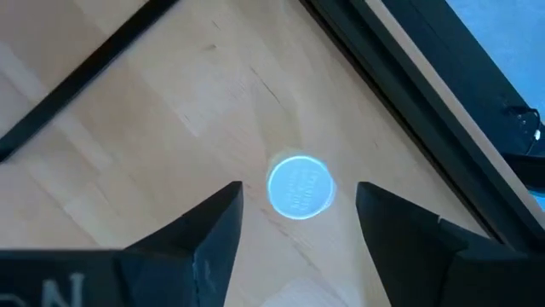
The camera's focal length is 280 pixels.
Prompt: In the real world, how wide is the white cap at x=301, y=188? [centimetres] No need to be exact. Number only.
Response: 3

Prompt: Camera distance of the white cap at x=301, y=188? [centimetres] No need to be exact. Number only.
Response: 11

